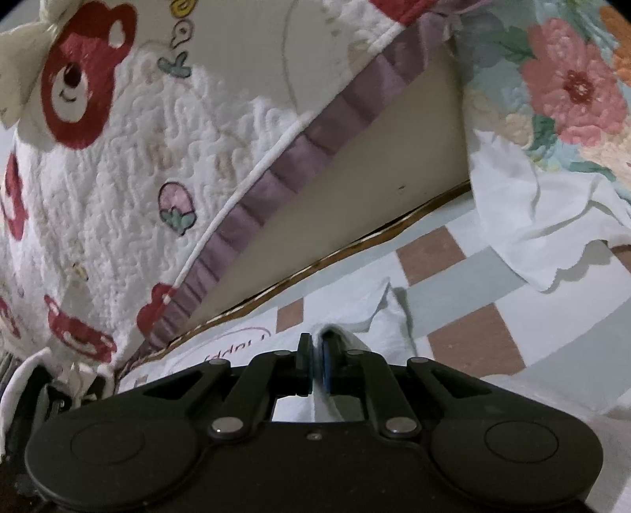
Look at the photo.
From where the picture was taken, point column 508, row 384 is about 16.9 centimeters away.
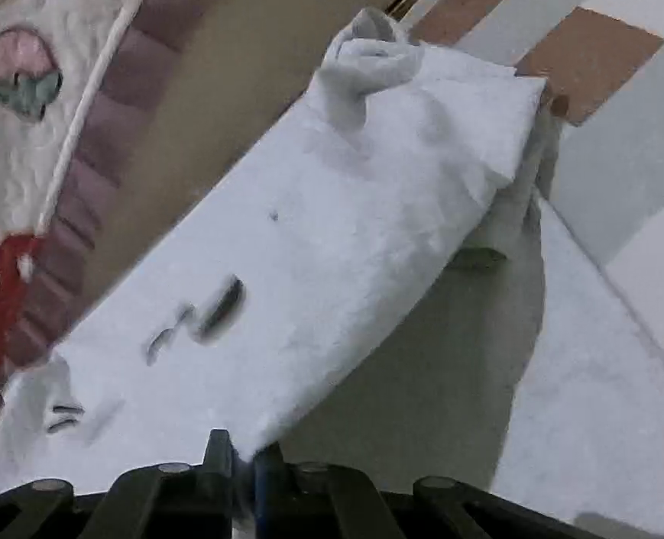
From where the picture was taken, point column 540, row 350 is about 19.4 centimeters away.
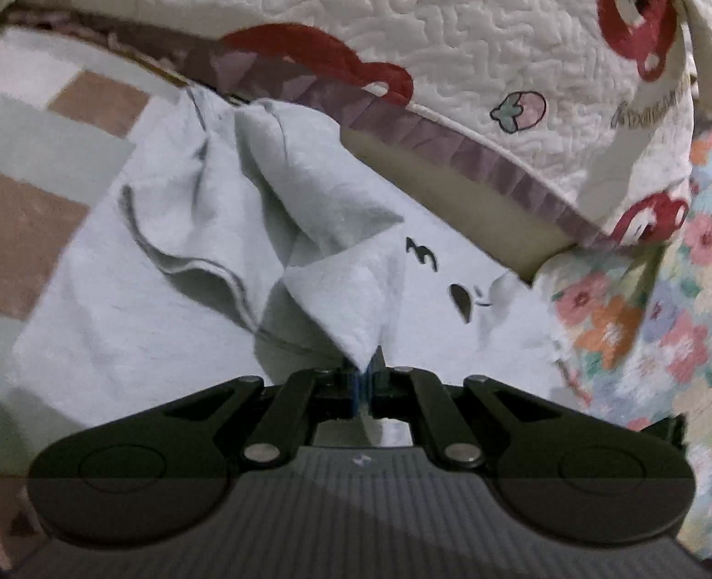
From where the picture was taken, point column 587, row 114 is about 34.0 centimeters away.
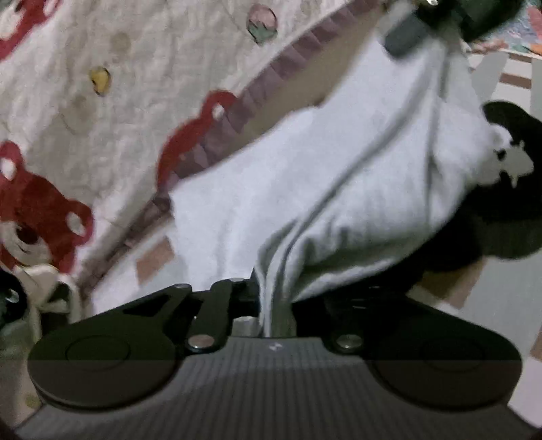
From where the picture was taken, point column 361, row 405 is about 3.9 centimeters away.
